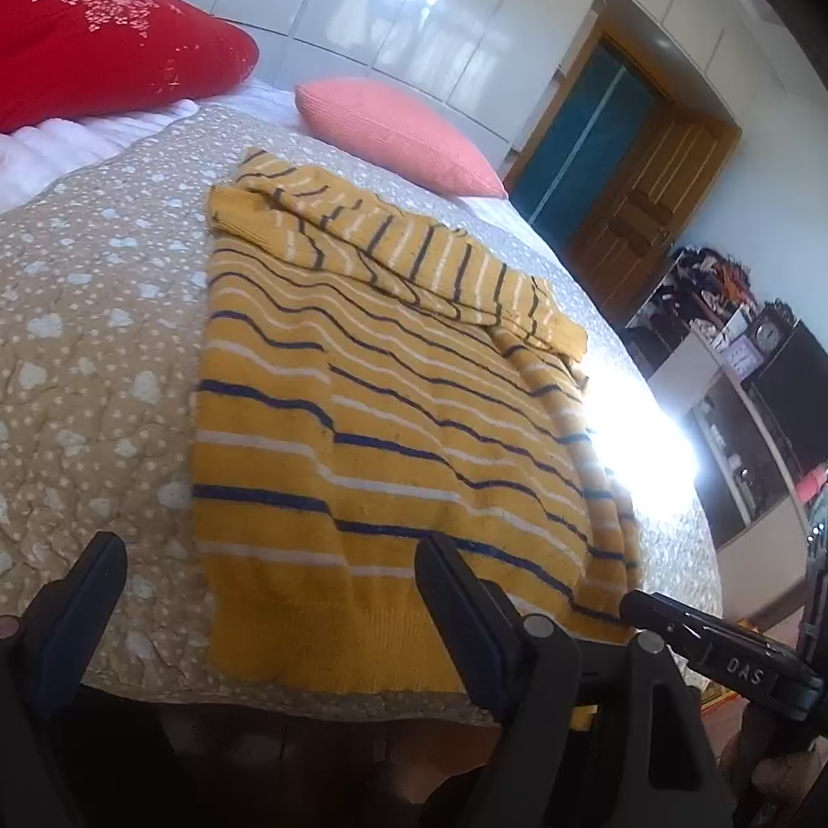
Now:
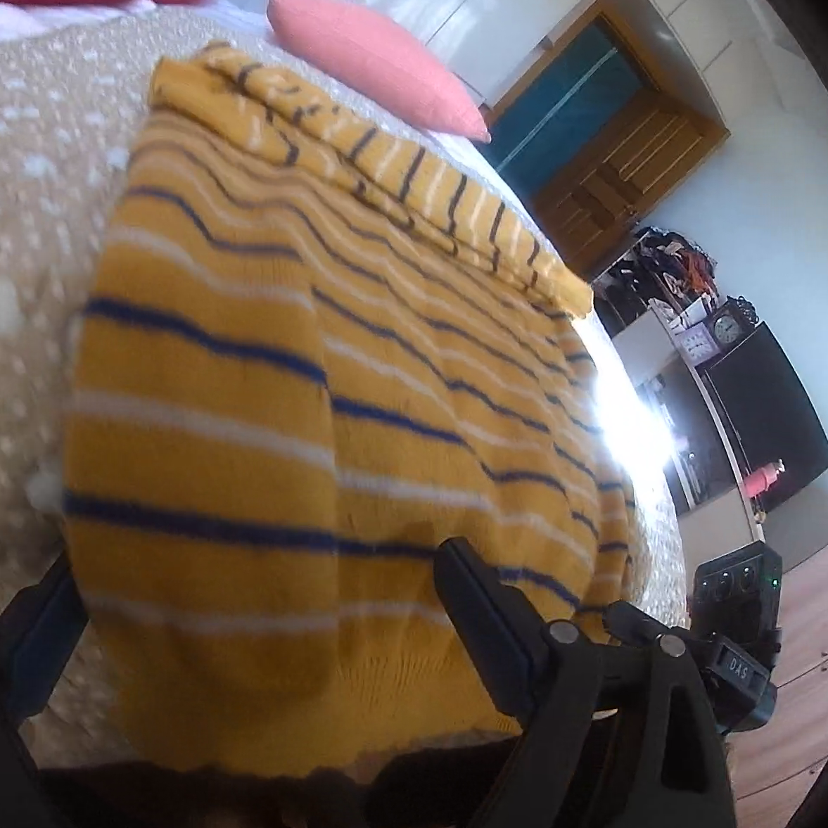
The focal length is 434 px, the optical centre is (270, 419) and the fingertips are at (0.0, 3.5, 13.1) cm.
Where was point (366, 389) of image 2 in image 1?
[365, 427]
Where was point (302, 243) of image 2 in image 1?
[325, 336]
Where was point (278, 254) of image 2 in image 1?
[306, 346]
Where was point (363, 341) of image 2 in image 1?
[367, 397]
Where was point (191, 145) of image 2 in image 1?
[246, 268]
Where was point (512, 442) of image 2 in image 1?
[491, 461]
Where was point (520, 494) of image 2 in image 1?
[492, 495]
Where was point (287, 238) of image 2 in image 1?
[313, 334]
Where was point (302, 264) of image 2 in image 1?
[323, 351]
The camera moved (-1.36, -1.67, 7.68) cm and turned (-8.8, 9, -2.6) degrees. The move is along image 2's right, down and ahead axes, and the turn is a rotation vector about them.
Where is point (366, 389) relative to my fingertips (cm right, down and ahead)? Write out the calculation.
In image 1: (365, 427)
Lens distortion: small
Corrected for the turn = (365, 427) rotated by (8.8, -9, 2.6) degrees = (297, 363)
Parallax in x = 297 - 366 = -69 px
Pixels from centre = 297 - 270 = 27 px
Depth = (focal length * move right - pixels from centre * move ahead) / parallax = (434 * (-1.36) - 27 * 7.68) / (-69) = (-590.24 - 207.36) / (-69) = -797.6 / (-69) = 11.6 cm
Right of the camera = (x - centre x) * depth / focal length = (366 - 270) * 11.6 / 434 = 2.6 cm
Down from the camera = (y - centre y) * depth / focal length = (389 - 419) * 11.6 / 434 = -0.8 cm
From the fingertips = (right, down, depth) - fingertips = (2.6, -0.8, 11.6) - (0.0, 3.5, 13.1) = (2.6, -4.3, -1.5) cm
Between the fingers? no
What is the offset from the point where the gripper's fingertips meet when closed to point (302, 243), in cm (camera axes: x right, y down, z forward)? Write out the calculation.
In image 1: (325, 336)
Lens distortion: small
Corrected for the turn = (325, 336) rotated by (8.8, -9, 2.6) degrees = (263, 266)
Parallax in x = 263 - 302 = -39 px
Pixels from centre = 263 - 270 = -7 px
Depth = (focal length * move right - pixels from centre * move ahead) / parallax = (434 * (-1.36) - (-7) * 7.68) / (-39) = (-590.24 - (-53.76)) / (-39) = -536.48 / (-39) = 13.8 cm
Right of the camera ~ 1.1 cm
Down from the camera ~ -5.9 cm
From the fingertips = (right, down, depth) - fingertips = (1.1, -5.9, 13.8) - (0.0, 3.5, 13.1) = (1.1, -9.4, 0.7) cm
Between the fingers? no
